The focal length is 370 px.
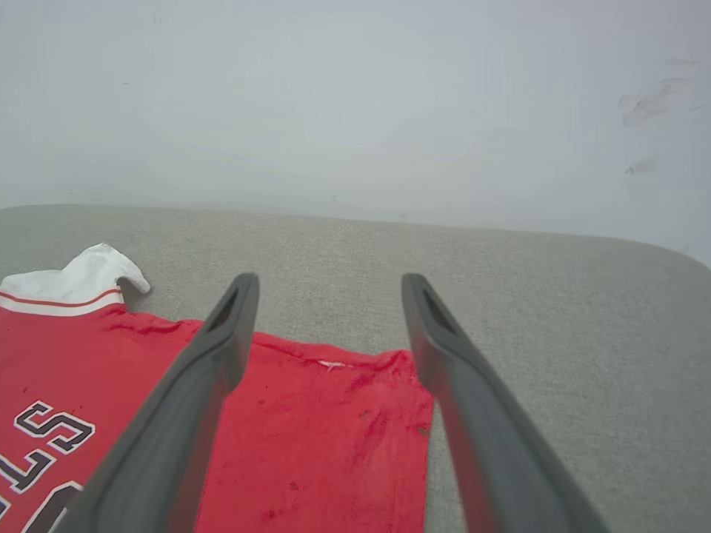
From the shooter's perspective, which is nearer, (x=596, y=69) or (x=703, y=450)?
(x=703, y=450)

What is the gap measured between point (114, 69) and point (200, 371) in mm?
784

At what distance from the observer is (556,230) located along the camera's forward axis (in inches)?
25.62

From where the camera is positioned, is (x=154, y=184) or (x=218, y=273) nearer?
(x=218, y=273)

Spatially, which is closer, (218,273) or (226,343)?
(226,343)

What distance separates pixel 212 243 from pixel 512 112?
1.567ft

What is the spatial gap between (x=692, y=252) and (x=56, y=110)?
1.228 metres

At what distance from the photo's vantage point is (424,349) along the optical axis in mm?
87

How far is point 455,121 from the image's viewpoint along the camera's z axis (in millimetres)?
577

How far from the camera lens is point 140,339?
0.980 ft

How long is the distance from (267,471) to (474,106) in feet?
1.831

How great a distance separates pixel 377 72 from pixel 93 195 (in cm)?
70.4

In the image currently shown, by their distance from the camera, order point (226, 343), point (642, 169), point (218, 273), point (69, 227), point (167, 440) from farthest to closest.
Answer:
point (642, 169) → point (69, 227) → point (218, 273) → point (226, 343) → point (167, 440)

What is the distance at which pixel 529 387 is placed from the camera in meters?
0.270

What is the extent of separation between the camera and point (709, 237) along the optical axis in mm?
612

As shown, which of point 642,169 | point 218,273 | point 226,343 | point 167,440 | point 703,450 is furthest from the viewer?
point 642,169

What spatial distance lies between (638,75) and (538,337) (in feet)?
1.453

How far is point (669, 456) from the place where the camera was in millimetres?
233

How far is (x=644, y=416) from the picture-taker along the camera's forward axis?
254mm

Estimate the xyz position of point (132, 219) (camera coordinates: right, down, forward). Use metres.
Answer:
(-0.334, -0.071, 0.509)

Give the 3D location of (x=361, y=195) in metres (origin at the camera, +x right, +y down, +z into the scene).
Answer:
(0.010, -0.134, 0.677)

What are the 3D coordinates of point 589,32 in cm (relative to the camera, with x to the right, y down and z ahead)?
(31.0, -31.1, 48.6)

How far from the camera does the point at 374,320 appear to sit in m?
0.321
